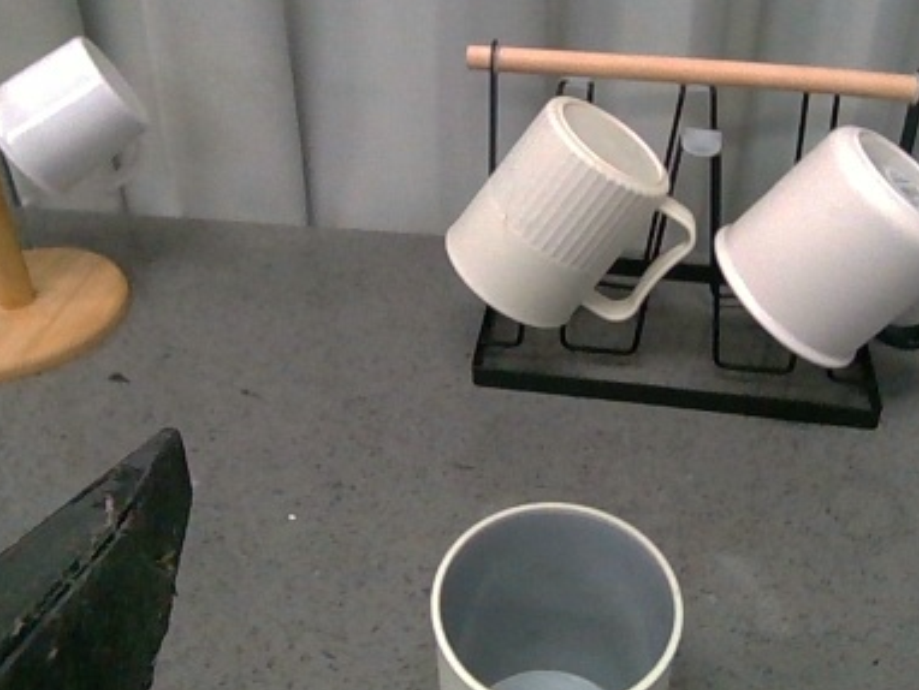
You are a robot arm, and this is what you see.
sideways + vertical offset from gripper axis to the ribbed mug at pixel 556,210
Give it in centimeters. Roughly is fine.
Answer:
3 to the right, 15 down
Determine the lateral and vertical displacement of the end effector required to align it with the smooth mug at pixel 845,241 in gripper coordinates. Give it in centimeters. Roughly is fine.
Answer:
16 to the right, 15 down
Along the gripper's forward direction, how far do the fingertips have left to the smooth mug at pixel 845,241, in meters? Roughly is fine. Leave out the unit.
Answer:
0.30
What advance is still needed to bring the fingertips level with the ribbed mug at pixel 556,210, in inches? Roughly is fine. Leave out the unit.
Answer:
13
